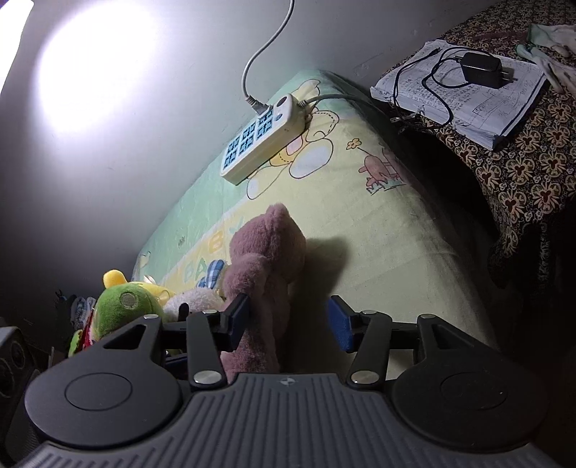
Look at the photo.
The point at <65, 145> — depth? I'd say 486 millimetres.
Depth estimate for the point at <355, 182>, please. Depth: 235 millimetres.
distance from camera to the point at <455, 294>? Somewhere near 138 millimetres.
